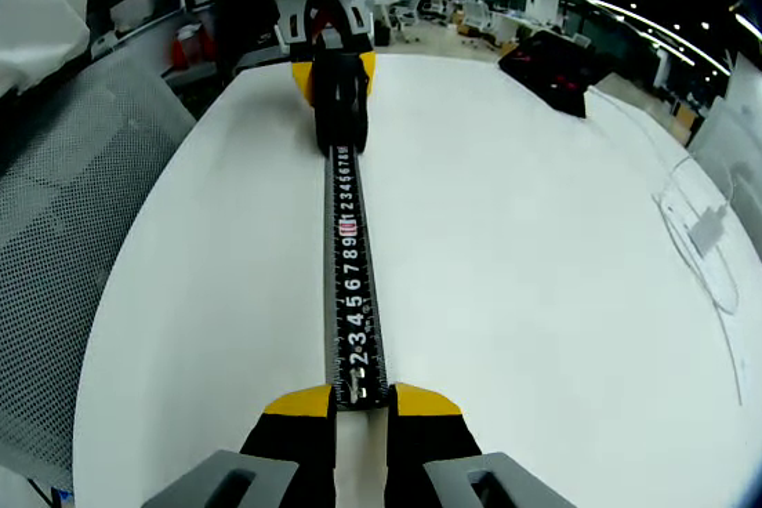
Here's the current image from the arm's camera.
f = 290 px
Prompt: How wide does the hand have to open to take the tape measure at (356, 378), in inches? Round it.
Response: 1

